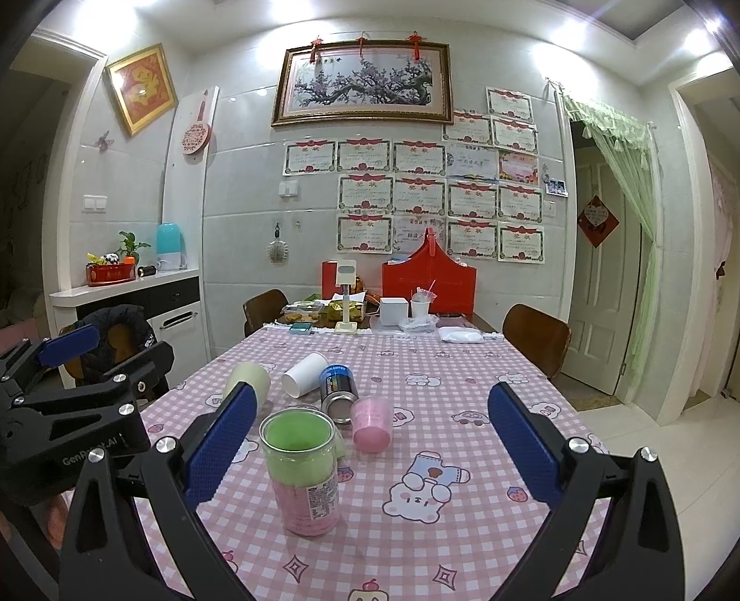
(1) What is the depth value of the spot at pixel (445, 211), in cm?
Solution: Around 135.8 cm.
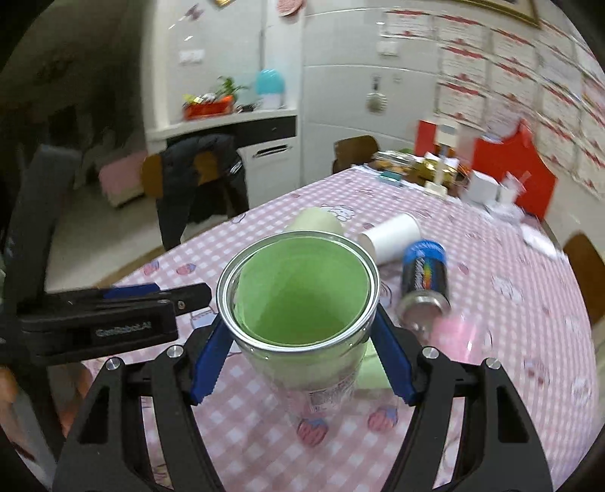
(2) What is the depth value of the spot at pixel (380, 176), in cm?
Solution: Around 66.2 cm.
